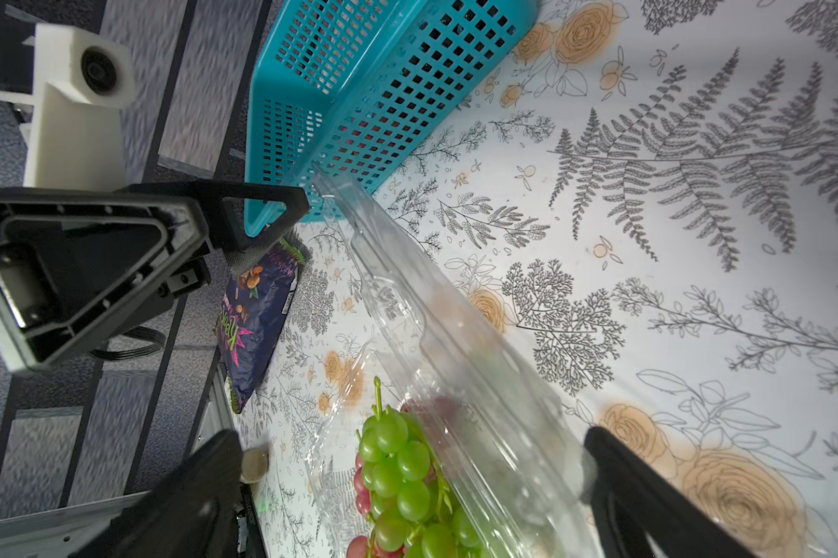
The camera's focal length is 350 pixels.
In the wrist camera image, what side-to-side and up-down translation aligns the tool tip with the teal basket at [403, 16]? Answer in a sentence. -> To point right at the teal basket at [403, 16], I need to shift 0.1 inches to the left and 4.4 inches up.
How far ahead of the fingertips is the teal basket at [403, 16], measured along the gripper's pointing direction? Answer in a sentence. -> The axial distance from the jaws to the teal basket at [403, 16] is 7.3 inches.
